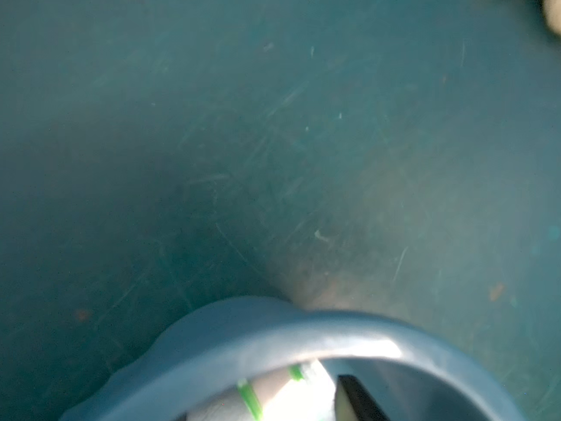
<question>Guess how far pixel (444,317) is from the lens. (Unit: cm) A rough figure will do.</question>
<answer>13 cm</answer>
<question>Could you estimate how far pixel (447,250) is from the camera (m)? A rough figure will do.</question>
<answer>0.13 m</answer>
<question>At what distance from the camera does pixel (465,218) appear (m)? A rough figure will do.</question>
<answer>0.13 m</answer>
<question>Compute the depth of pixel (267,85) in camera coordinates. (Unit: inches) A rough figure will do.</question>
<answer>4 in</answer>
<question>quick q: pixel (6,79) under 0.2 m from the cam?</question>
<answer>yes</answer>
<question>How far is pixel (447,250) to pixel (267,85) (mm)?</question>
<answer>99 mm</answer>
